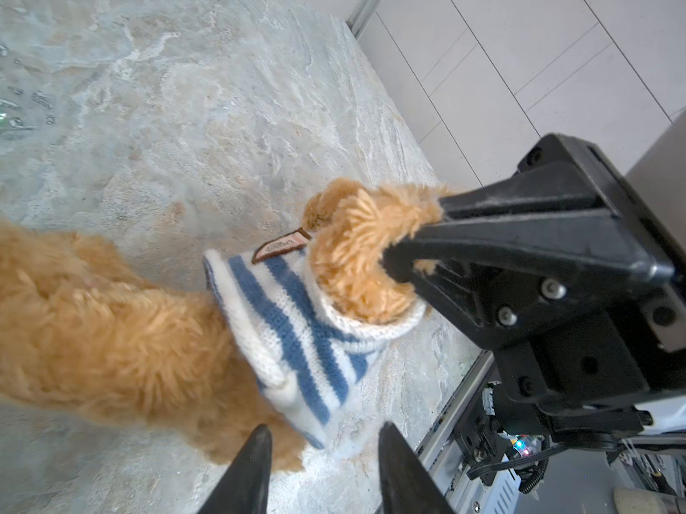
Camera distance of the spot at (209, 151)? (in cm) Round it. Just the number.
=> 32
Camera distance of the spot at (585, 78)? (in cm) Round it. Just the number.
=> 53
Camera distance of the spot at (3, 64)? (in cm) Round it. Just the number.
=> 23
